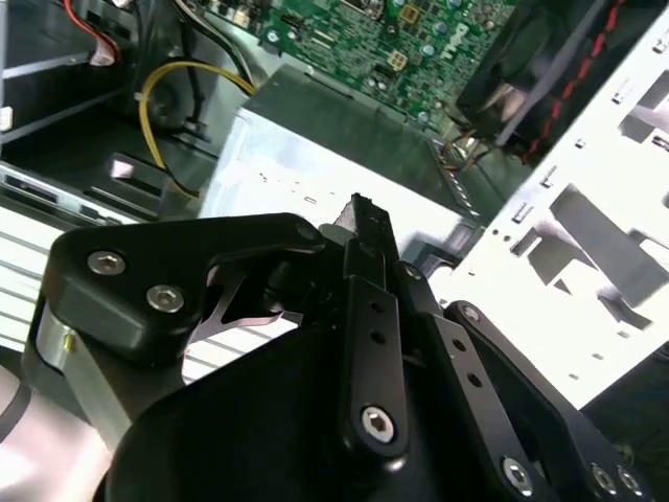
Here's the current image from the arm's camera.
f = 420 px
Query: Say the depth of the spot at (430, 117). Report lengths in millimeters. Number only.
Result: 336
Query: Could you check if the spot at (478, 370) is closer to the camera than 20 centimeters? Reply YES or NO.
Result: YES
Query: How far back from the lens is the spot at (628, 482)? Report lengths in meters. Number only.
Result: 0.081
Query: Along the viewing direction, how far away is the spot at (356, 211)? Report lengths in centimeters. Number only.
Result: 15.2
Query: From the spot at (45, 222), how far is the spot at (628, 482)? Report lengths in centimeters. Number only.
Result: 26.2
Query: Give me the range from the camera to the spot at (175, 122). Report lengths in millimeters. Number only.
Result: 356
